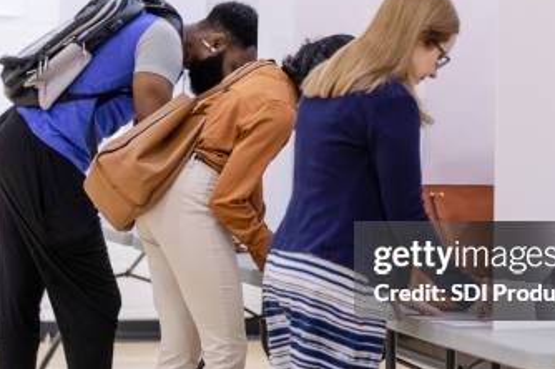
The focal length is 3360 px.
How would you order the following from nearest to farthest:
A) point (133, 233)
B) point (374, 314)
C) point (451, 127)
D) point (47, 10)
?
point (374, 314) → point (451, 127) → point (133, 233) → point (47, 10)

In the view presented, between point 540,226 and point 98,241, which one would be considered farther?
point 98,241

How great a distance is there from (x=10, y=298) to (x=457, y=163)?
1.38m

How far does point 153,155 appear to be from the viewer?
7.15 m

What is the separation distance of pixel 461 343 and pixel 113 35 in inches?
79.6

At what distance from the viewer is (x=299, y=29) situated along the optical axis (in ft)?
26.4

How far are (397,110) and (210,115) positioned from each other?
124cm

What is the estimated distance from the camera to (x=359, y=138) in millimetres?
5982

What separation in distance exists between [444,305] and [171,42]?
1.57 m

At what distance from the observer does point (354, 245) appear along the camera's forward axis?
20.0ft

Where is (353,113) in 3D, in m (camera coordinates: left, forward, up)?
(-0.13, 5.96, 0.13)

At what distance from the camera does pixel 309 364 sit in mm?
6237

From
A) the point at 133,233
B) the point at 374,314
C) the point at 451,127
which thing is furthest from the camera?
the point at 133,233

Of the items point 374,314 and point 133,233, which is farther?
point 133,233

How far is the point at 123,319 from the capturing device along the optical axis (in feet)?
42.0

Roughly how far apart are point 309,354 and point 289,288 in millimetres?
129

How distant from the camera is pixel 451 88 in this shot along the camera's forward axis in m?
7.55

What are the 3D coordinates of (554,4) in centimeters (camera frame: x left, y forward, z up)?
(-54, 654, 35)

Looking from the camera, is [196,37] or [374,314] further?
[196,37]

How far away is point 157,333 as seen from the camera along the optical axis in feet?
42.1

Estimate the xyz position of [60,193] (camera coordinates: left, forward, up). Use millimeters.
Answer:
(516, 7992, -22)

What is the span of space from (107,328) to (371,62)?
7.60ft

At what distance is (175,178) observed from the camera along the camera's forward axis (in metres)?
7.17
